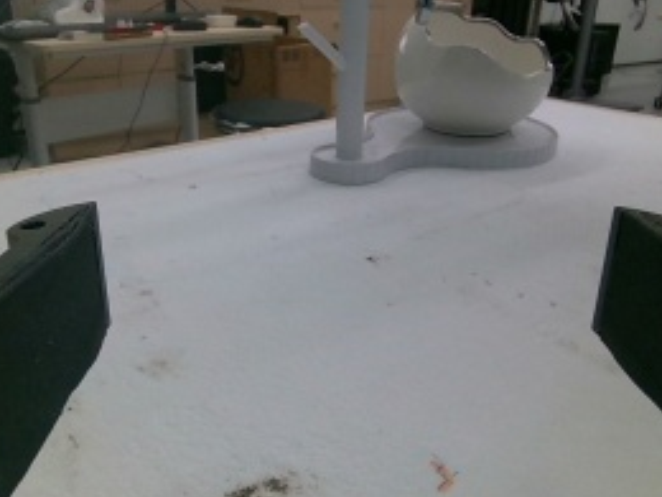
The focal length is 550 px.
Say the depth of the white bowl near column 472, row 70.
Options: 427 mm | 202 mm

427 mm

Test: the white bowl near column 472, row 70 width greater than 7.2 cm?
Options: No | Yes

Yes

